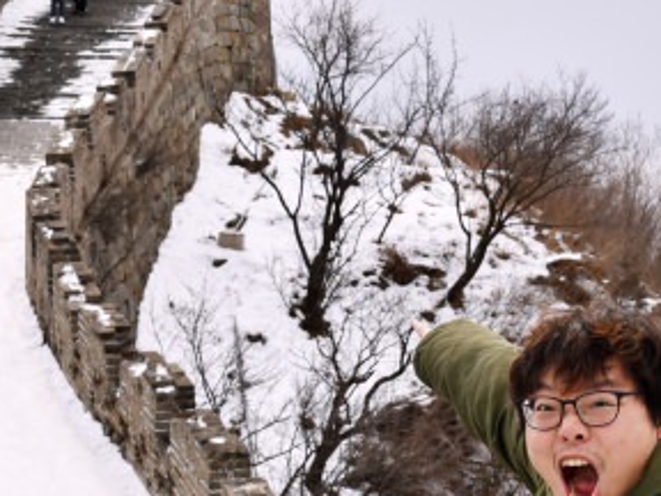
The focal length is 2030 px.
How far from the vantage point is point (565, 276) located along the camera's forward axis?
36.2m

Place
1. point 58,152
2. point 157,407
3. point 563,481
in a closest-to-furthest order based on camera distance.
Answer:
point 563,481 → point 157,407 → point 58,152

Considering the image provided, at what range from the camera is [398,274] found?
35183mm

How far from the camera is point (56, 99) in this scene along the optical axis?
2946 centimetres

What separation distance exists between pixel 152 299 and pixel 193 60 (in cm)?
554

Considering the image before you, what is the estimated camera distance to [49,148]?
2682 centimetres

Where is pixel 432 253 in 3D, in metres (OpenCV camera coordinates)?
(1.80, 0.10, 35.96)

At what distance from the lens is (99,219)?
27.4m

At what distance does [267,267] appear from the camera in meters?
33.7

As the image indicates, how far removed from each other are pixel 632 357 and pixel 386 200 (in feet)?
109

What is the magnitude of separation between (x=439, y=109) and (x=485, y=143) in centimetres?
199

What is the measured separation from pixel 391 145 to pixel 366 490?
1126 centimetres

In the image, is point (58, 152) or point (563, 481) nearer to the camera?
point (563, 481)

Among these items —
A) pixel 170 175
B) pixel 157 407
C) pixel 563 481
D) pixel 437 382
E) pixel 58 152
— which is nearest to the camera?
pixel 563 481

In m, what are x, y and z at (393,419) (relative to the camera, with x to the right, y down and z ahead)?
(0.91, 2.45, 29.09)

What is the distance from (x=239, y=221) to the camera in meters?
34.1

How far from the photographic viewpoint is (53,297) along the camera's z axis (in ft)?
67.4

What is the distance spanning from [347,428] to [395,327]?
419 cm

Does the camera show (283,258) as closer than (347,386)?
No

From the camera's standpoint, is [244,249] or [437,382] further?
[244,249]

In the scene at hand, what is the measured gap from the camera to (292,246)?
34617 mm

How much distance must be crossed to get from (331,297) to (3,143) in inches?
317

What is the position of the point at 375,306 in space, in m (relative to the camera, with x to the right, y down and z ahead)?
(0.75, 0.98, 33.89)
